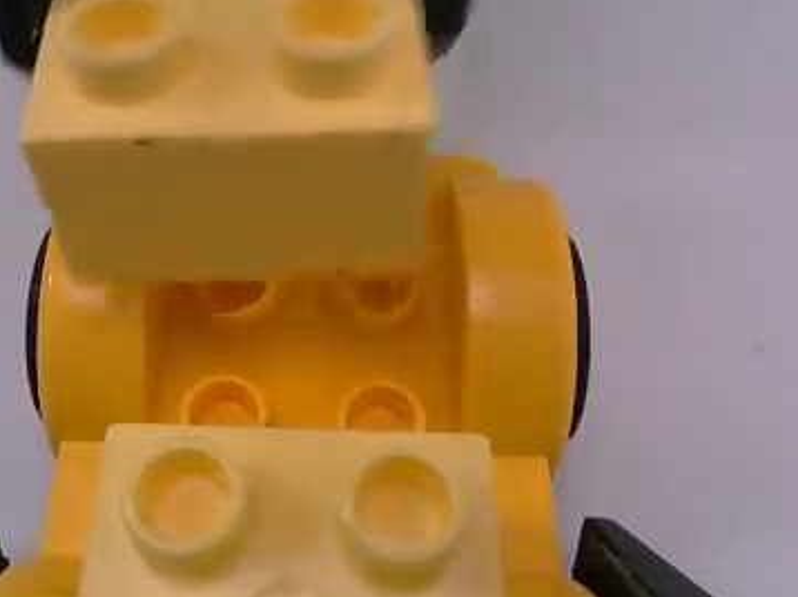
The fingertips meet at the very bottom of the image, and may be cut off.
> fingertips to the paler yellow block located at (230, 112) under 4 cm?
No
